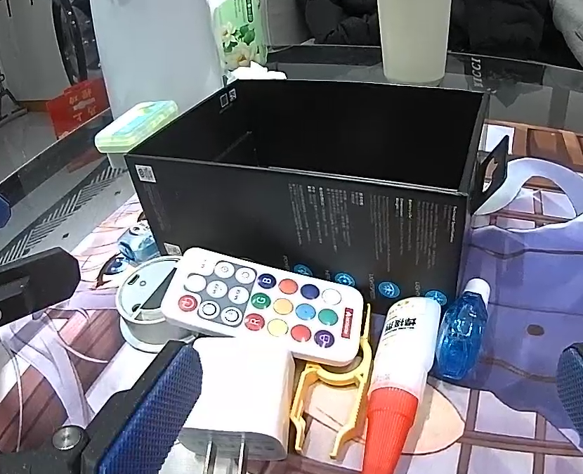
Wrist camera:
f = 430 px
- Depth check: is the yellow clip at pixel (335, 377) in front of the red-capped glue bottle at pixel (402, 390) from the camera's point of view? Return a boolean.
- false
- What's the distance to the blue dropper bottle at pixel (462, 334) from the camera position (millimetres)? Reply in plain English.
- The blue dropper bottle at pixel (462, 334) is at a depth of 151 mm.
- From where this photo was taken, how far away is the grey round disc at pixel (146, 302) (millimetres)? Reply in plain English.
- From where the picture was taken, the grey round disc at pixel (146, 302) is about 212 mm away.
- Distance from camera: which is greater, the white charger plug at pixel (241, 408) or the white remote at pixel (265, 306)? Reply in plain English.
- Seen from the camera, of the white charger plug at pixel (241, 408) and the white remote at pixel (265, 306) the further one is the white remote.
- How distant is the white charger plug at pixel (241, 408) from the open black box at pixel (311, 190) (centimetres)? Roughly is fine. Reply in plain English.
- As the crow flies, the open black box at pixel (311, 190) to the white charger plug at pixel (241, 408) is 9 cm.
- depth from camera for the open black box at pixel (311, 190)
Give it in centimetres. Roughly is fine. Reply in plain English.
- Measured from the camera, the open black box at pixel (311, 190) is 17 cm away.
